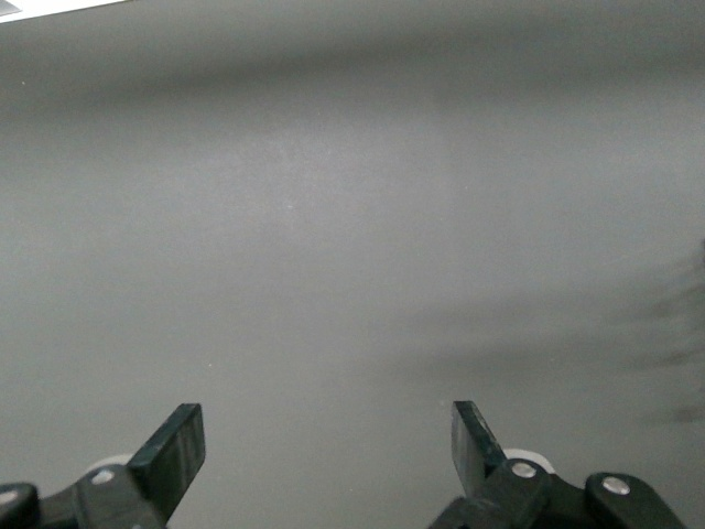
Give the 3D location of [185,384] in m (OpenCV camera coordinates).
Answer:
(-0.244, 0.164, 0.609)

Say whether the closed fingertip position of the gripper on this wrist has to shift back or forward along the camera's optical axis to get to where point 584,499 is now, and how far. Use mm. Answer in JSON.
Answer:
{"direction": "back", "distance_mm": 66}

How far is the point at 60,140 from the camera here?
22.96 inches

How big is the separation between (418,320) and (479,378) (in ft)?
0.381

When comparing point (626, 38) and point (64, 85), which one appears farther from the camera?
point (64, 85)

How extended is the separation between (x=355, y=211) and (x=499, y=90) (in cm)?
23.7

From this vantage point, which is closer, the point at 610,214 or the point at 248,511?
the point at 610,214

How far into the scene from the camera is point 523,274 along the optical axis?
22.03 inches

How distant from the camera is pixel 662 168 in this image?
20.99 inches

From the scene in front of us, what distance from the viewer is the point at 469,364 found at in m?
0.577

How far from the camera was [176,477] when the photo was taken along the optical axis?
129 millimetres

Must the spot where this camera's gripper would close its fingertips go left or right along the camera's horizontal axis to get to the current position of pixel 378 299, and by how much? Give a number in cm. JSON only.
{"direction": "right", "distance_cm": 4.1}

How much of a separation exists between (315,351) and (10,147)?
1.674ft

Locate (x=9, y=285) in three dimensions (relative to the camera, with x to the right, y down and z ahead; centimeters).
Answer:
(-50.1, 2.4, 61.2)

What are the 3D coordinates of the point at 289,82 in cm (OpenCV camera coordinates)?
(-8.7, -24.4, 55.4)

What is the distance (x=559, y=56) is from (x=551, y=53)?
0.010 meters

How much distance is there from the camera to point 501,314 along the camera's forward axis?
56.7 centimetres

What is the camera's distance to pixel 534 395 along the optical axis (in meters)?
0.575

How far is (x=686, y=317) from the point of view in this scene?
551 millimetres

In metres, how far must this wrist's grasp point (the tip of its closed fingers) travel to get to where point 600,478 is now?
0.095

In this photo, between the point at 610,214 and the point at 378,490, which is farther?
the point at 378,490

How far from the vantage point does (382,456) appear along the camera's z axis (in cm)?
59.9

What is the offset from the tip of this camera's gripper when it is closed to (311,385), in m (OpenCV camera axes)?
(-0.052, 0.099, 0.432)

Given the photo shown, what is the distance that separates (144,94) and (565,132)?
1.815ft

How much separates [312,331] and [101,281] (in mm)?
308
